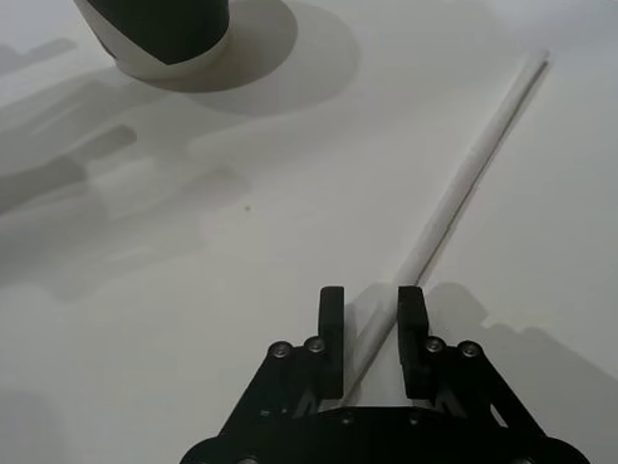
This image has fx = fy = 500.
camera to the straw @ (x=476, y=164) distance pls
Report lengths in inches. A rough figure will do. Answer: 8 inches.
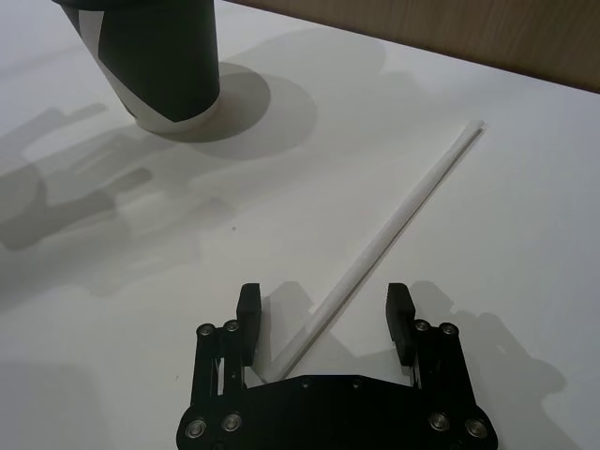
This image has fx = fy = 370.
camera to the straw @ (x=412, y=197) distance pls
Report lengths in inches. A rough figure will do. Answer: 9 inches.
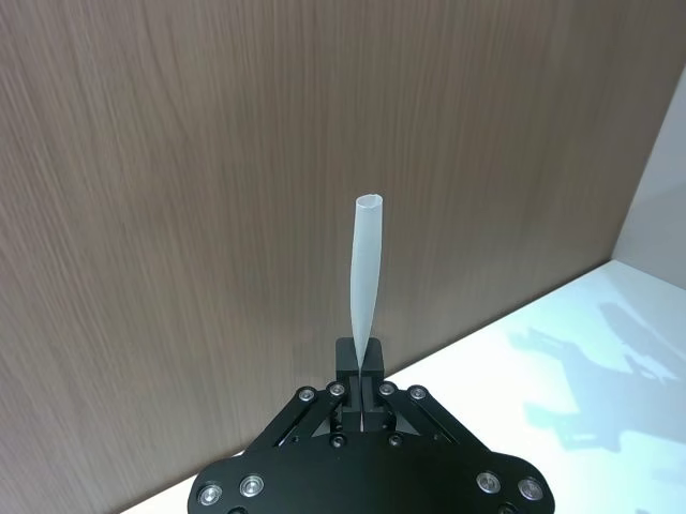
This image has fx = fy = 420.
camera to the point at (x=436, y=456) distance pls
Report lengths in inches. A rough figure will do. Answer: 5 inches.
